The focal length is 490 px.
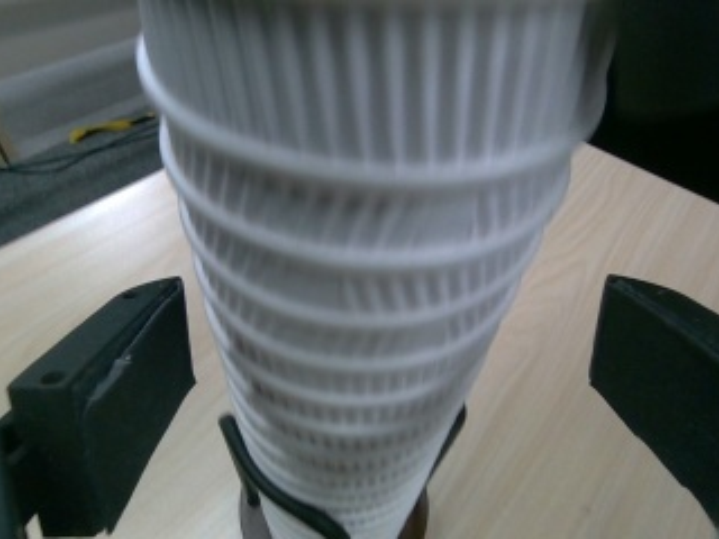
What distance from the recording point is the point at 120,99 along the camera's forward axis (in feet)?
5.662

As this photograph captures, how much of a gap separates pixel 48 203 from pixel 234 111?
1.510m

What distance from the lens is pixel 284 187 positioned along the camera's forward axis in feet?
0.237

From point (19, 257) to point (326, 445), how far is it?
0.372 metres

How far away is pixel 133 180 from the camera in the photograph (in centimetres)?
141.7

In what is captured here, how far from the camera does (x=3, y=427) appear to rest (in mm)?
62

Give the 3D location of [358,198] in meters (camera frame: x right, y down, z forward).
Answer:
(0.000, -0.010, 0.071)

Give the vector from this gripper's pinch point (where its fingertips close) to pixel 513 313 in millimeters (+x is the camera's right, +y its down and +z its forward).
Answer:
(118, 28, 283)

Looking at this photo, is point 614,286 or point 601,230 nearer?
point 614,286

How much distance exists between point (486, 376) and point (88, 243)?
0.335 m

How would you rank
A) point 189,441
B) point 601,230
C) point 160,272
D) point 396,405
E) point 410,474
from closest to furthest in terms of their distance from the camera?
point 396,405 < point 410,474 < point 189,441 < point 160,272 < point 601,230

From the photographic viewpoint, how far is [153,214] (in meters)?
0.429

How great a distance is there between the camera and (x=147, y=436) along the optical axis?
0.079m

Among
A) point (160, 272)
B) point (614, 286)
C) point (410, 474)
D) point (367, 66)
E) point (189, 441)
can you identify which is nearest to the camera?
point (367, 66)

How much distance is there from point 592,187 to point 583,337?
0.209 metres

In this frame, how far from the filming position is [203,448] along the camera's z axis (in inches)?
11.79

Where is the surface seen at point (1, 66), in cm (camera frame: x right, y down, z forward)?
(-101.5, -57.6, 133.9)

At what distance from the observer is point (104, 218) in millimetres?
420

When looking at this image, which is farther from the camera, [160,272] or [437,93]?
[160,272]

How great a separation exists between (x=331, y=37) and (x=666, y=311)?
59mm

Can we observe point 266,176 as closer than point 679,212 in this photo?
Yes

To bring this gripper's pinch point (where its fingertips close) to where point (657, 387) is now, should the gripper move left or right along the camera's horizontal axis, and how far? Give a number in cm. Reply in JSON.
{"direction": "right", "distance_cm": 3.6}

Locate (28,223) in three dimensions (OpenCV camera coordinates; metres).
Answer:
(-0.875, -0.122, 1.252)

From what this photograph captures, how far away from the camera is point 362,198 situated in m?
0.071

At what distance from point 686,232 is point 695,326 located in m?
0.510

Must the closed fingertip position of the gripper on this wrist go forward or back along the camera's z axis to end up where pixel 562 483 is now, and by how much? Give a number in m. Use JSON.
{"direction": "forward", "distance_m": 0.194}

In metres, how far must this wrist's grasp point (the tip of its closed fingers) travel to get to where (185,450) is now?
0.240
